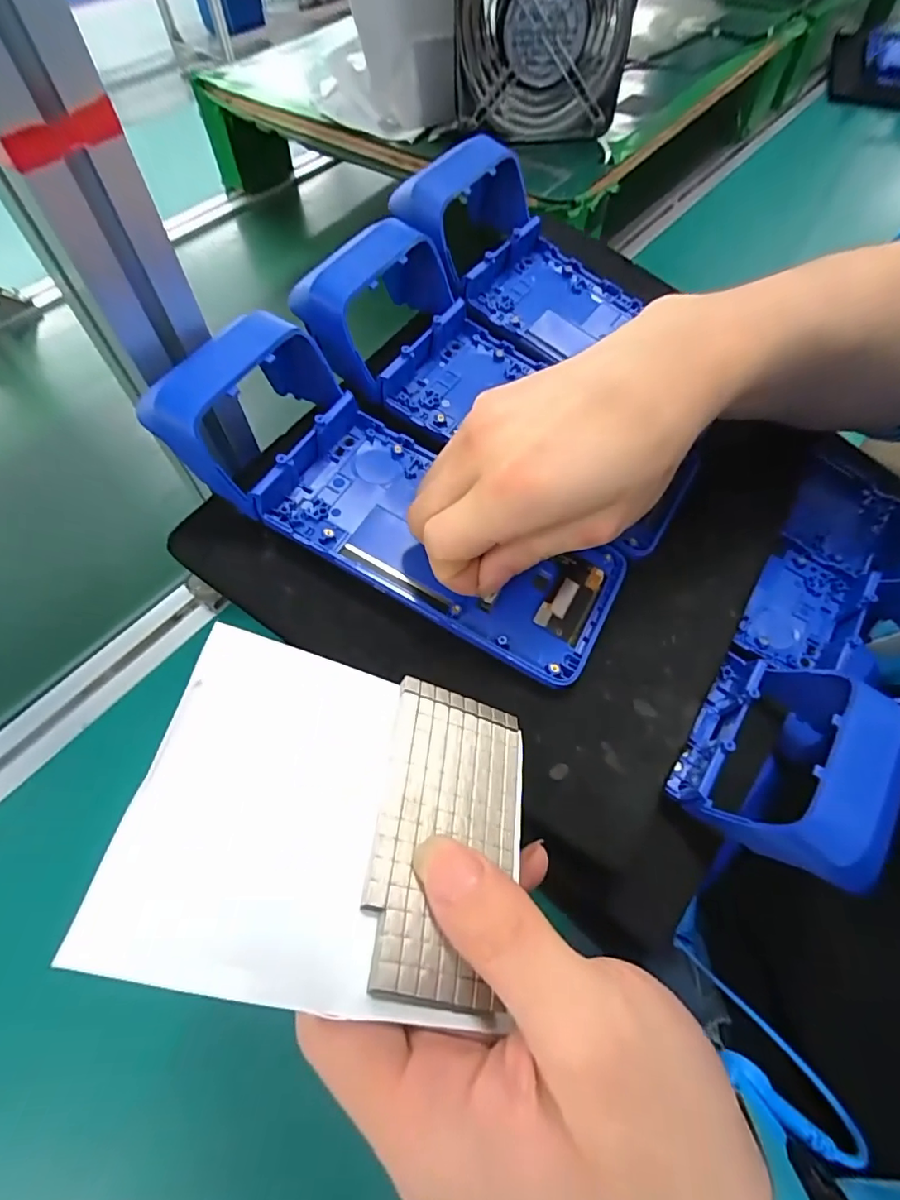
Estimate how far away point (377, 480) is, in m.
0.226
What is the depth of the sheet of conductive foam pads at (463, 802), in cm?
16.9
